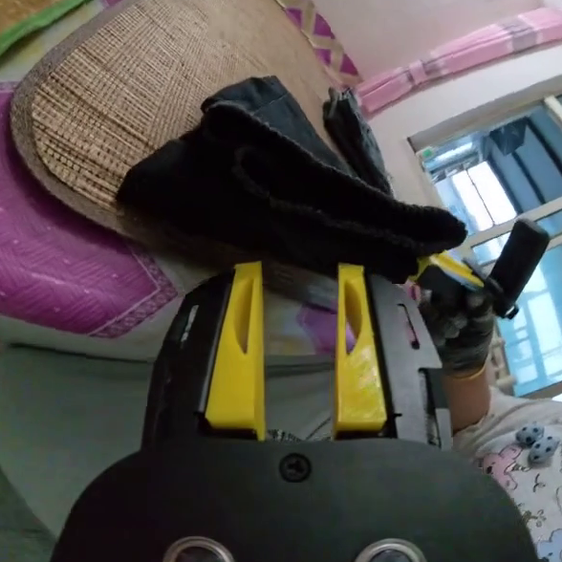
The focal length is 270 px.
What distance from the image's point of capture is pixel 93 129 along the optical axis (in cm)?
15.5

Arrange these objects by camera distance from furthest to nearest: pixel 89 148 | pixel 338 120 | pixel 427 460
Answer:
pixel 338 120 → pixel 89 148 → pixel 427 460

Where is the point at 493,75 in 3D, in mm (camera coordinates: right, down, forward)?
(1502, -1463, 1164)

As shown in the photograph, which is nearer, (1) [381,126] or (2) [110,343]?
(2) [110,343]

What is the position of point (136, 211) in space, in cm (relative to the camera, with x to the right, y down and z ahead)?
(-10.8, -4.9, 18.0)

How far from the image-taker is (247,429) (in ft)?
0.21

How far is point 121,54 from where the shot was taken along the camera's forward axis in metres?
0.18

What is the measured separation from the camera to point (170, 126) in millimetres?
228

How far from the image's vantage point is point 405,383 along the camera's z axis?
2.70 inches

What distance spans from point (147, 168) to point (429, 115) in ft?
6.66

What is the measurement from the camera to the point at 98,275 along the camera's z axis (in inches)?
5.97

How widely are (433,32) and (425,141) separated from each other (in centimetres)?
93.7

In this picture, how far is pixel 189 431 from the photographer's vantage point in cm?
6.1

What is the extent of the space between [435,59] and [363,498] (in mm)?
2340

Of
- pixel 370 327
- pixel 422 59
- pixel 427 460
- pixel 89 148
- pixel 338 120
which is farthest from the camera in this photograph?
pixel 422 59

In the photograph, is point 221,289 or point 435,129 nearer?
point 221,289

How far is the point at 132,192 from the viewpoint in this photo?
0.17m

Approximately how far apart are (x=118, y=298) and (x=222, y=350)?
0.12m

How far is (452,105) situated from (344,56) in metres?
0.91

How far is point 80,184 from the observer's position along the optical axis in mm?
146

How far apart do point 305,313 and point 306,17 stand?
207.2 cm

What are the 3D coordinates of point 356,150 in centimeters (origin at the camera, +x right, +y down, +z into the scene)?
(20.7, -36.6, 68.0)
